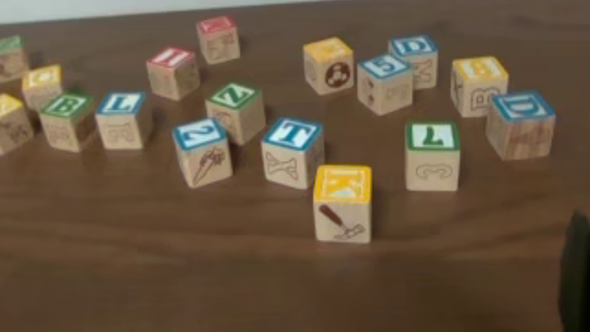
**If a cloth is pulled across the picture starting from the left edge, which gets covered first: the plain-faced block at pixel (x=521, y=120) or the green block at pixel (x=431, y=134)?
a. the plain-faced block
b. the green block**
b

**If the two vertical halves of the frame changed places, would the green block at pixel (x=431, y=134) be found to the left of the centre line?
a. no
b. yes**
b

